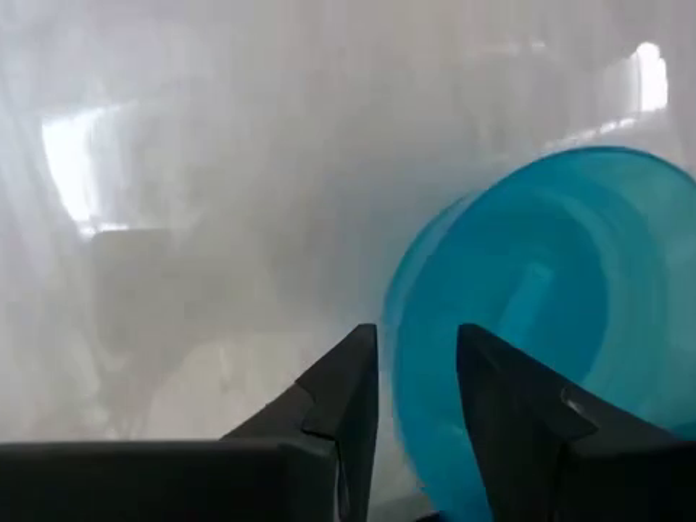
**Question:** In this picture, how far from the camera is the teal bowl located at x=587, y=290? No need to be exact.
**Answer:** 144 mm

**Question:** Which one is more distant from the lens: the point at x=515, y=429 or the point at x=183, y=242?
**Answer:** the point at x=183, y=242

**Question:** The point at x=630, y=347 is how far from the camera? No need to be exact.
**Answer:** 140 mm

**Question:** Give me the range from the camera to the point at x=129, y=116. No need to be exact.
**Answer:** 138 mm

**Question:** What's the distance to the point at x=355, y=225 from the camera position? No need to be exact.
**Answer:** 160 mm

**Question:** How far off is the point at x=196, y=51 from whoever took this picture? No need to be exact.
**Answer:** 139 mm

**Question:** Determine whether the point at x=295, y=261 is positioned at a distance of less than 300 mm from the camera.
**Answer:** yep

